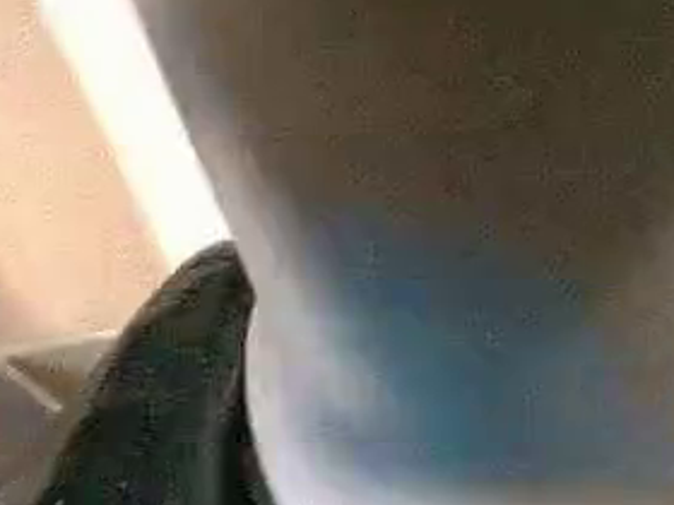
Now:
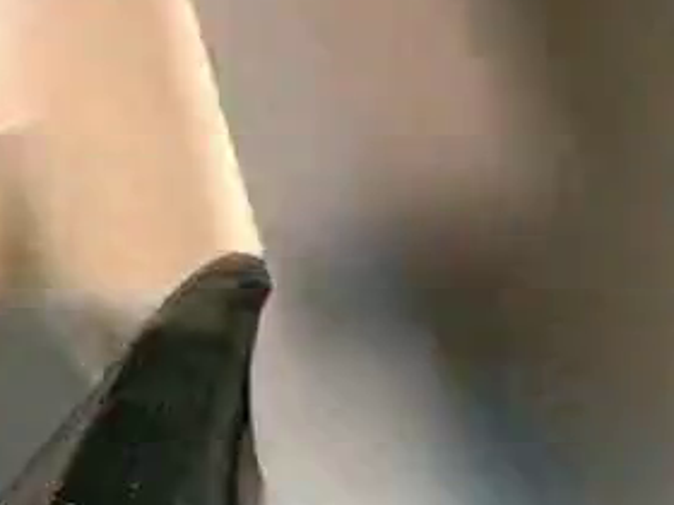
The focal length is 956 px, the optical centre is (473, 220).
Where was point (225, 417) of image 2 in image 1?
on the gripper
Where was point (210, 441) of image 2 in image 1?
on the gripper
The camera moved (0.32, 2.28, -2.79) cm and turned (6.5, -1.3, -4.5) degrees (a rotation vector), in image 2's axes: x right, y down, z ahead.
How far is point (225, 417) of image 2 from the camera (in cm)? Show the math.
Same point in image 1: it moves with the camera, so can't triangulate
Depth ≈ 7.4 cm
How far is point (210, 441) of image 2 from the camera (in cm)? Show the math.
Same point in image 1: it moves with the camera, so can't triangulate
Depth ≈ 7.2 cm
